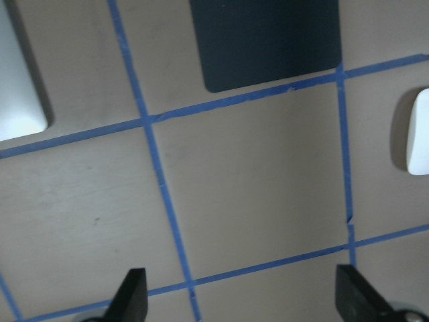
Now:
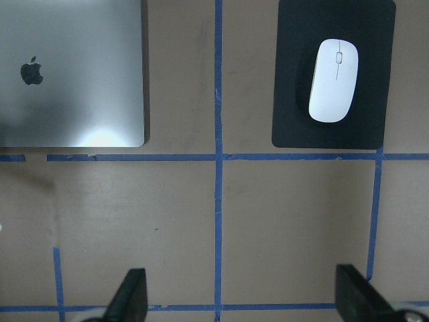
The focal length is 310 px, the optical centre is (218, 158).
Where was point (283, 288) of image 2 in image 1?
[257, 248]
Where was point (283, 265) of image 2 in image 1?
[253, 225]
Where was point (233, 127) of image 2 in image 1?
[153, 79]
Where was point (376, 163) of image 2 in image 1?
[337, 85]
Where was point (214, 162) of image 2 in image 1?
[141, 128]
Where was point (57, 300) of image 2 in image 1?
[15, 315]
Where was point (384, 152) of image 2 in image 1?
[345, 69]
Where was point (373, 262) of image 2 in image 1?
[352, 199]
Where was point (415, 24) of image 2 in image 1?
out of view
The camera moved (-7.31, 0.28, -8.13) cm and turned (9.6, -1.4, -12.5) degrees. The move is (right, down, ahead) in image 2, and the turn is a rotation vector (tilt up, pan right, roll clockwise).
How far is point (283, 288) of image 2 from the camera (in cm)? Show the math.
Same point in image 1: (257, 248)
Lens distortion: small
Without the rotation = (257, 248) rotated by (-9.6, 1.4, 12.5) degrees = (240, 316)
Disparity in x = 240 − 283 = -43 px
Pixels from centre = 240 − 218 = 22 px
Depth = (focal length × move right − pixels from centre × move ahead) / disparity = (310 × (-7.31) − 22 × (-8.13)) / (-43) = (-2266.1 − (-178.86)) / (-43) = -2087.24 / (-43) = 48.5 cm
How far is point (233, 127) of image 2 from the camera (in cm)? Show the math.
Same point in image 1: (153, 79)
Lens distortion: small
Without the rotation = (153, 79) rotated by (-9.6, 1.4, 12.5) degrees = (175, 122)
Disparity in x = 175 − 233 = -58 px
Pixels from centre = 175 − 218 = -43 px
Depth = (focal length × move right − pixels from centre × move ahead) / disparity = (310 × (-7.31) − (-43) × (-8.13)) / (-58) = (-2266.1 − 349.59) / (-58) = -2615.69 / (-58) = 45.1 cm
